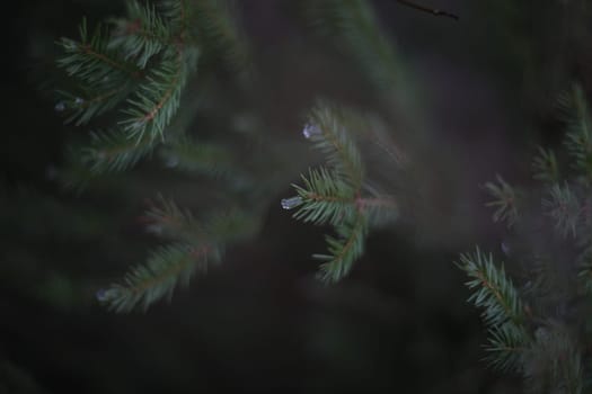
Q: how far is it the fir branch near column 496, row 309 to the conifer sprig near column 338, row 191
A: 10.2 centimetres
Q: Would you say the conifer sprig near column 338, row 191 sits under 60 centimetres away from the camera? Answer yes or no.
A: yes
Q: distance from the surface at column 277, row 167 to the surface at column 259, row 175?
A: 1.5 centimetres
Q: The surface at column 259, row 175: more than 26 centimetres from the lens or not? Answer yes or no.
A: yes
